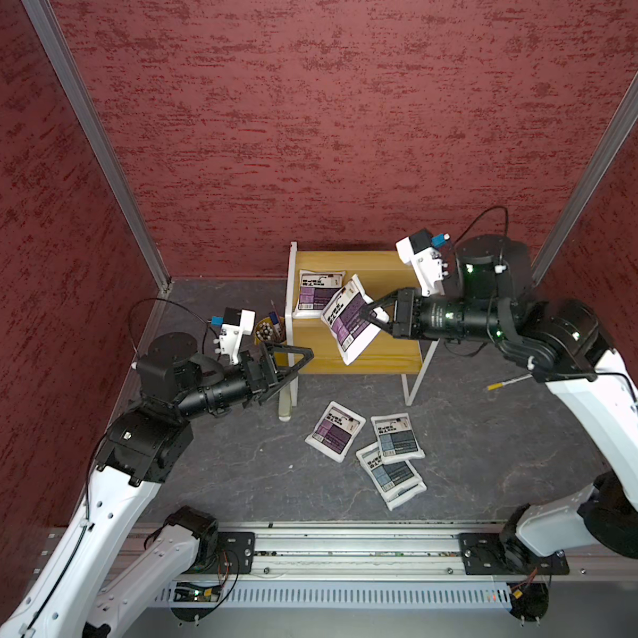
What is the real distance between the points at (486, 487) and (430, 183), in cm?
74.2
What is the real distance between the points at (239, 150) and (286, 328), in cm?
50.3
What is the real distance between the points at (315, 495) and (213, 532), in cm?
23.3
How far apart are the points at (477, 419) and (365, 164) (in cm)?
69.1
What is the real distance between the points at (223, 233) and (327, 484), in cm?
75.1
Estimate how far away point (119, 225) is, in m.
1.029
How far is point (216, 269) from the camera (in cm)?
124.7
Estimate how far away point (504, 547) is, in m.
0.674
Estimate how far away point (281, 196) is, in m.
1.028
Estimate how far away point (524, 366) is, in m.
0.400
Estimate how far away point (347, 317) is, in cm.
58.3
